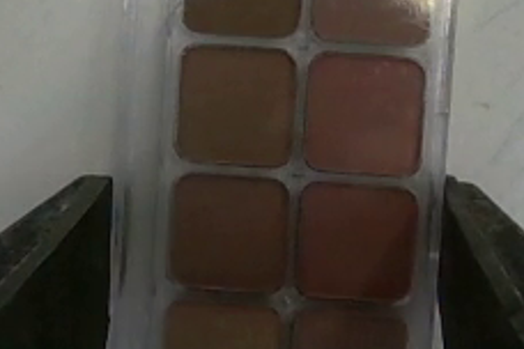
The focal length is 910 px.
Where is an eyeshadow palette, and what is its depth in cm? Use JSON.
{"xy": [293, 164], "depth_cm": 14.4}
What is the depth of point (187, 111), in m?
0.144
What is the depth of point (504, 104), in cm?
15.3
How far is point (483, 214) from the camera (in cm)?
12.5
